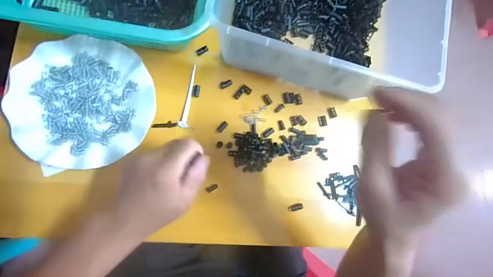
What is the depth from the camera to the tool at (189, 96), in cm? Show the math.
Edges: (194, 64), (185, 128)
Real span across the line of sight ~ 10.0 cm
Span in pixels = sqrt((194 - 185)**2 + (128 - 64)**2) = 65 px
Focal length ~ 240 px
Depth = focal length * real span / span in pixels = 240 * 10.0 / 65 = 36.9 cm
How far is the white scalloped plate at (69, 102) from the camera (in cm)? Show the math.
Edges: (1, 102), (156, 102)
Real span across the line of sight ~ 21.5 cm
Span in pixels = 156 - 1 = 155 px
Depth = focal length * real span / span in pixels = 240 * 21.5 / 155 = 33.3 cm
